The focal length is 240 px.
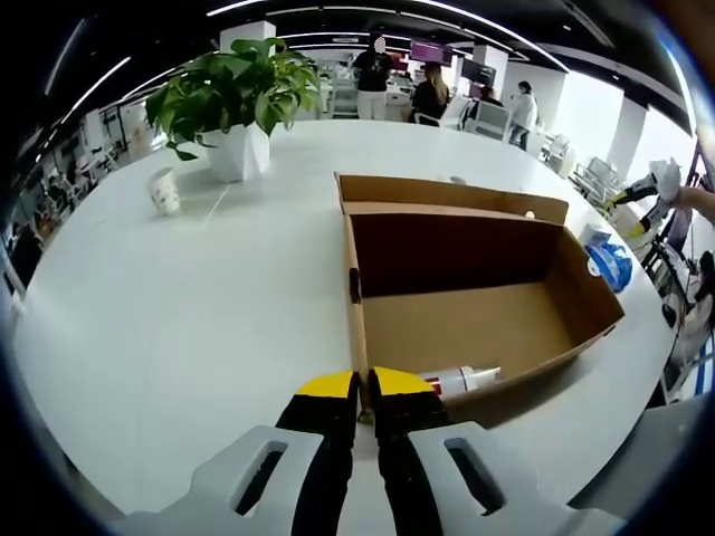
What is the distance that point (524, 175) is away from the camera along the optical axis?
60.0 cm

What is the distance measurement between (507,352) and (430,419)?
189 millimetres

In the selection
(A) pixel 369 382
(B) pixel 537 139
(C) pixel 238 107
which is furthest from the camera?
(B) pixel 537 139

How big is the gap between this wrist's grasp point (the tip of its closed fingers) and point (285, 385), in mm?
101

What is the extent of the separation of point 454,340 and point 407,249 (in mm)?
102

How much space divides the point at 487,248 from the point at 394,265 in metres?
0.105

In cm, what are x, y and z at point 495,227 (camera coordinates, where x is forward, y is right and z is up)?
(21.4, 13.4, 4.0)

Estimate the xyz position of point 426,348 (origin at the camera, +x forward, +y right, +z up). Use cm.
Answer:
(20.6, 5.7, -7.8)

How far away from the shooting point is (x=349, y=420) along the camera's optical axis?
0.231 feet

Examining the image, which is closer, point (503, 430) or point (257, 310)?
point (503, 430)

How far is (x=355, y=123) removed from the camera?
814mm

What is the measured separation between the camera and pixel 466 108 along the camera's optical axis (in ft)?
7.169

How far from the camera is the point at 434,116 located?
214.3cm

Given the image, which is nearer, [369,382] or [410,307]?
[369,382]

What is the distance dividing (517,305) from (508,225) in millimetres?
103

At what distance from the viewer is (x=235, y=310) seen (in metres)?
0.225

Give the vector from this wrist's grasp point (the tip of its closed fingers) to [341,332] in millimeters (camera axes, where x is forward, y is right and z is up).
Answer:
(95, -21, -13)

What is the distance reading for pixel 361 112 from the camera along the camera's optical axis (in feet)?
7.856

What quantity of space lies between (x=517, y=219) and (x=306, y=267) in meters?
0.248

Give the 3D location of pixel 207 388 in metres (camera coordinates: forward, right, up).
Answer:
(0.162, -0.149, -0.114)

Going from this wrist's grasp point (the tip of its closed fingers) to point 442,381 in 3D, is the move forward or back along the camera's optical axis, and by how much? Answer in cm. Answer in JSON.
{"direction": "forward", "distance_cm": 3.8}

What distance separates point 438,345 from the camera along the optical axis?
0.210 m

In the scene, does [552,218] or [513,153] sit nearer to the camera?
[552,218]

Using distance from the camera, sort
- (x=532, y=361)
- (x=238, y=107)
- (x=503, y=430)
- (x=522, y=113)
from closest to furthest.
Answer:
(x=503, y=430) < (x=532, y=361) < (x=238, y=107) < (x=522, y=113)

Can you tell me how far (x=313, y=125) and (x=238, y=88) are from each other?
0.576 m

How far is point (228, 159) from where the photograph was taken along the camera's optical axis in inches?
15.01

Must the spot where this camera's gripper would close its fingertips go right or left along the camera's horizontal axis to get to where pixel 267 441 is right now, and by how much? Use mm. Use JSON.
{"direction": "left", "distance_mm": 27}
